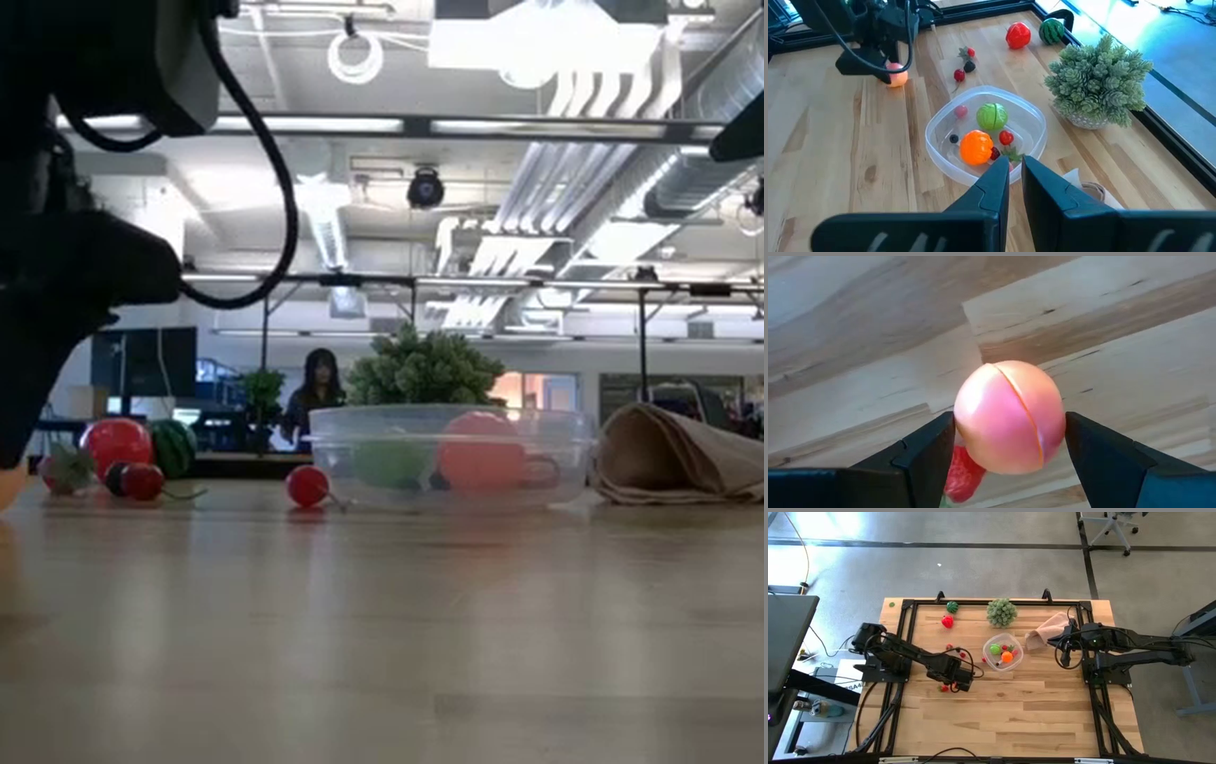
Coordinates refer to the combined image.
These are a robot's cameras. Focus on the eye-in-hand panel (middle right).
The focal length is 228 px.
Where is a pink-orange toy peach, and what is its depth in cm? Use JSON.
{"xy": [1009, 426], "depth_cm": 9.2}
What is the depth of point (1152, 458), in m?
0.06
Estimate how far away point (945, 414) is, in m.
0.10
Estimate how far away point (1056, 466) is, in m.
0.15
